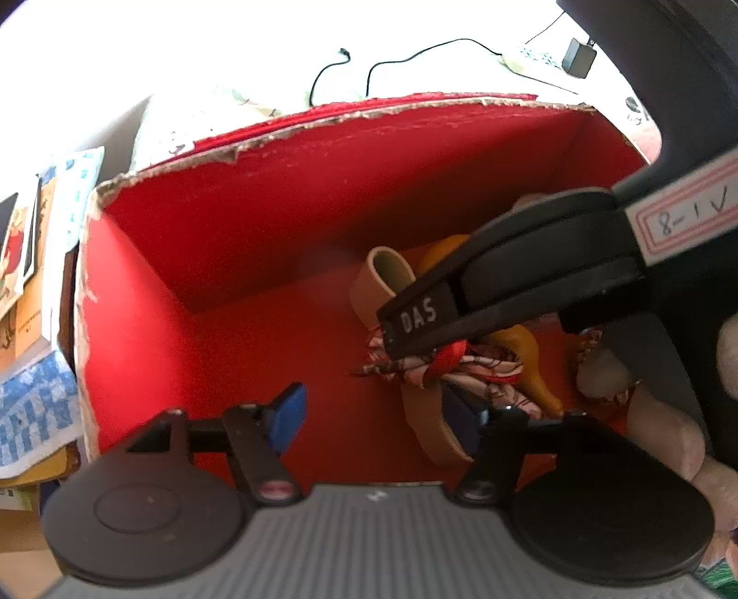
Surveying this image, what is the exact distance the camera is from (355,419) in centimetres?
20.0

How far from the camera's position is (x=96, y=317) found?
88mm

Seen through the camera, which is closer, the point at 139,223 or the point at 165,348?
the point at 139,223

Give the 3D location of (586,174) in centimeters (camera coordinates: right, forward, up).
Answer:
(14.9, 20.2, 9.5)

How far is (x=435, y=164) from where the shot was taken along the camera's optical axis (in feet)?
0.588

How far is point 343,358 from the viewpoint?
216 mm

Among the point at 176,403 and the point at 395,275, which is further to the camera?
the point at 395,275

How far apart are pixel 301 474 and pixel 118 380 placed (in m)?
0.125

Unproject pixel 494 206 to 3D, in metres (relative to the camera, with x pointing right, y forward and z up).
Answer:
(0.088, 0.244, 0.076)

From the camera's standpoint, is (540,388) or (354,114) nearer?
(354,114)

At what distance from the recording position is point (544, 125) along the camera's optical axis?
0.177 meters

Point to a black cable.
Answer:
[371, 70]

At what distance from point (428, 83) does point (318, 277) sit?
0.330 meters

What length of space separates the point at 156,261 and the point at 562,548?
0.197 metres

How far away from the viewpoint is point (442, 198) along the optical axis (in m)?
0.213

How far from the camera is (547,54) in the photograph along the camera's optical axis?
44.0 centimetres

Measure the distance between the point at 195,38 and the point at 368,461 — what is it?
1.817 feet

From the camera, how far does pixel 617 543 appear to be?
3.6 cm
